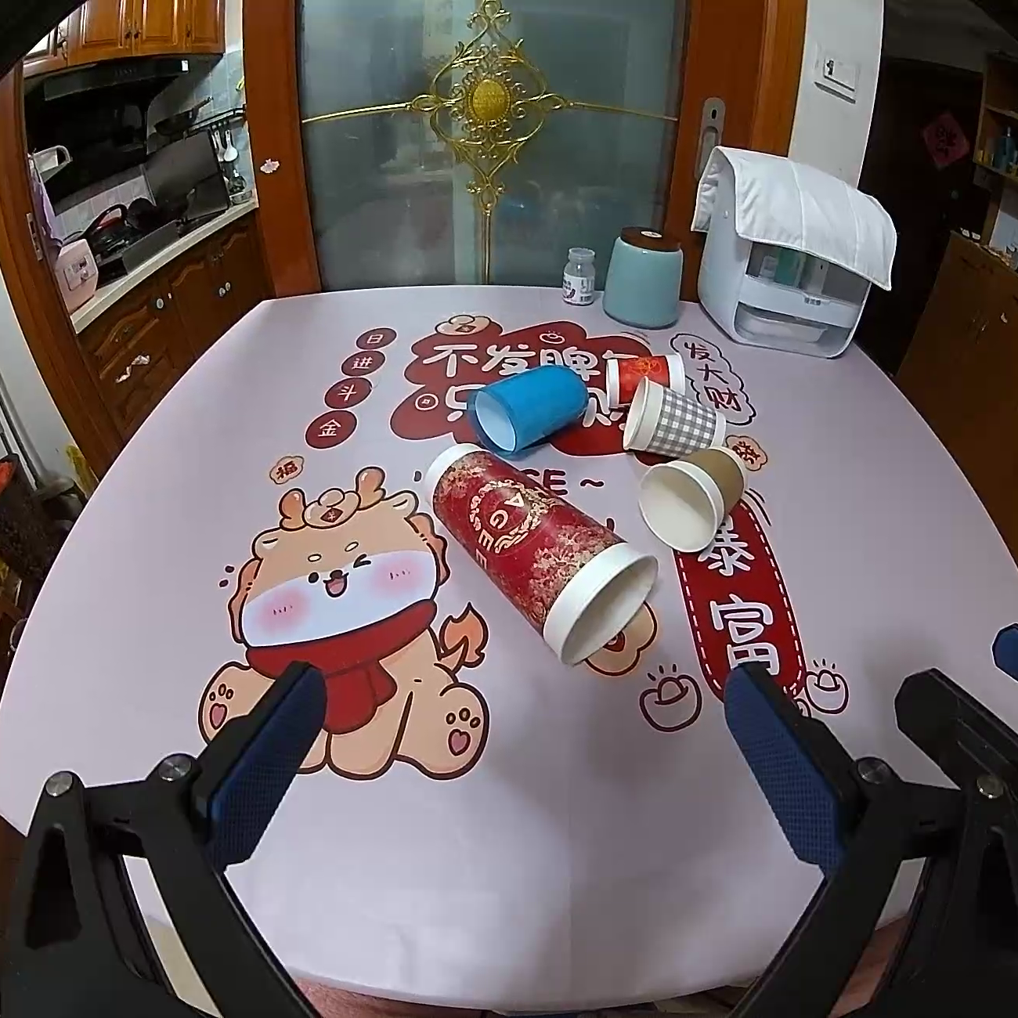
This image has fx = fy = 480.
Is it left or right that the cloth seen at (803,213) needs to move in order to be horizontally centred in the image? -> Left
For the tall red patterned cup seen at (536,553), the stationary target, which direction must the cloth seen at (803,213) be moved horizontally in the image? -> Left
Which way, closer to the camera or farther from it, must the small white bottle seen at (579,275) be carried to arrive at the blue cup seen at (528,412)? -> Closer
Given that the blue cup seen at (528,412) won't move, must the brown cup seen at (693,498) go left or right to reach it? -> Left
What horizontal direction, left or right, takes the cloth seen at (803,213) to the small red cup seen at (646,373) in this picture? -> Left
